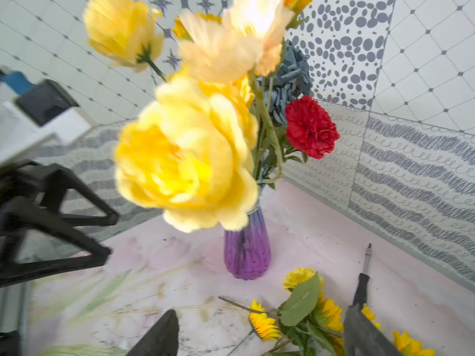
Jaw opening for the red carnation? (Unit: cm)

7.1

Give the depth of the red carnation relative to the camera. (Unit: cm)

25.2

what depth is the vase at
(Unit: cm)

42.5

